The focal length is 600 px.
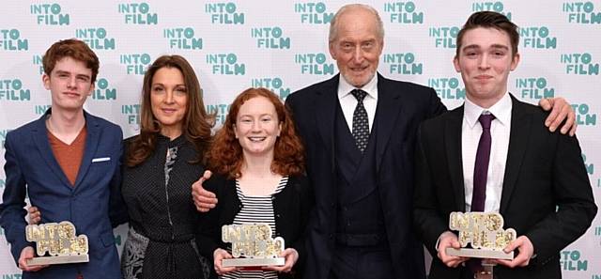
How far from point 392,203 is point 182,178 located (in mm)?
862

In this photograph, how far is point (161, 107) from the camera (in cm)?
250

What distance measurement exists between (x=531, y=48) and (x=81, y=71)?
2.10 m

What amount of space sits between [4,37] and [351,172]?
1931 mm

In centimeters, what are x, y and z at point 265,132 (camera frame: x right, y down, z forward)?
(-13, -3, 227)

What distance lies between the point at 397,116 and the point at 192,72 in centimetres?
90

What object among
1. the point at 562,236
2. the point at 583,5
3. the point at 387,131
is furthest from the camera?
the point at 583,5

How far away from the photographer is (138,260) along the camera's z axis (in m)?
2.45

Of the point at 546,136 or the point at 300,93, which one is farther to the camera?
the point at 300,93

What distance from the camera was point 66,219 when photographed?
234cm

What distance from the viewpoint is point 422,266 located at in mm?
2363

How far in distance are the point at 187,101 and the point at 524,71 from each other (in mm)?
1652

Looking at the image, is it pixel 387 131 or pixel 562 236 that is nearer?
pixel 562 236

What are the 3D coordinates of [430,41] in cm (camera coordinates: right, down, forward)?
(64, -48, 294)

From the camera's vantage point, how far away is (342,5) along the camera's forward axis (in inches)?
116

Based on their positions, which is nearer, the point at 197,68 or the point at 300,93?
the point at 300,93

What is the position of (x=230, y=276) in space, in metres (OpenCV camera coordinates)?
(-0.27, 0.52, 2.26)

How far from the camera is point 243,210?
88.7 inches

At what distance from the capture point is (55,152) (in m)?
2.41

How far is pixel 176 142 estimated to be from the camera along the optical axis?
8.29 feet

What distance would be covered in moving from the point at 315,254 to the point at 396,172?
0.44 m

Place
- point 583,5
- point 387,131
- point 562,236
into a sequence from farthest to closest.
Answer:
point 583,5
point 387,131
point 562,236

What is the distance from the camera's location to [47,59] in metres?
2.43
